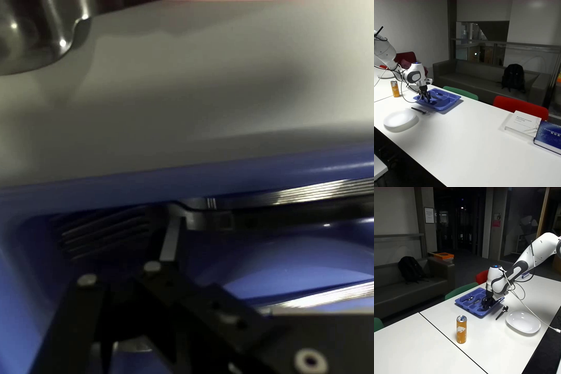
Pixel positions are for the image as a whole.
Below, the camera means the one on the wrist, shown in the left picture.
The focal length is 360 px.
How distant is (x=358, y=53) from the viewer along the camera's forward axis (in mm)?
152

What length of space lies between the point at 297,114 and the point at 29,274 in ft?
0.477

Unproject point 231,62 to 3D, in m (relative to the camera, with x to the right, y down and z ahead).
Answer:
(0.021, -0.056, 0.159)

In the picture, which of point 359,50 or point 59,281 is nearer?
point 359,50

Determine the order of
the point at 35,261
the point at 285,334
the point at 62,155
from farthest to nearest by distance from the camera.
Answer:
the point at 62,155
the point at 35,261
the point at 285,334

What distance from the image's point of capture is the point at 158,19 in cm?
15.5

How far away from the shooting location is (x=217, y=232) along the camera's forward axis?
0.650ft

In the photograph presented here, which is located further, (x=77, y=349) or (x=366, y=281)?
(x=366, y=281)

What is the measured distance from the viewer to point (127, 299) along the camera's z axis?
0.366 ft

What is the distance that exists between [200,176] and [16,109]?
0.105 metres

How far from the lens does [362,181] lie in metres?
0.165

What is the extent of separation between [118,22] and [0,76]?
2.48 inches

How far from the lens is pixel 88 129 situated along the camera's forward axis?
0.181m

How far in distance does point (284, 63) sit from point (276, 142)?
37mm

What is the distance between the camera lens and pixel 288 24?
15.0cm

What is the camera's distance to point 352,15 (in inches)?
5.74

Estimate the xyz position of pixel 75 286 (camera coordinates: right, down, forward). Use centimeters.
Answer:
(-3.3, 2.9, 10.8)
